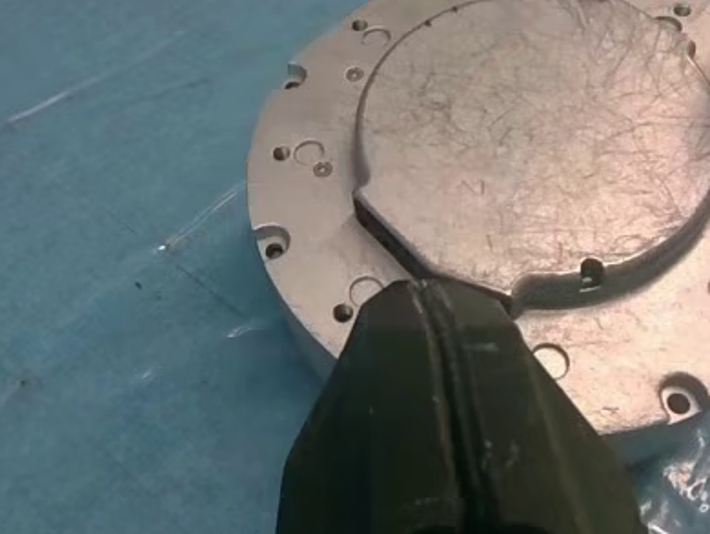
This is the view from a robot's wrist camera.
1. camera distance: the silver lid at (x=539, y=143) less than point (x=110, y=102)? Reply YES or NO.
YES.
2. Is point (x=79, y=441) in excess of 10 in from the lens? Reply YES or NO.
NO.
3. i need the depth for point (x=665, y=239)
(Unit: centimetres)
11
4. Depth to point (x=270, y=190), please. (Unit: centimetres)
13
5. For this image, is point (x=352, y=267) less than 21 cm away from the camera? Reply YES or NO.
YES.
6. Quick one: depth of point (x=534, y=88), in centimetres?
13
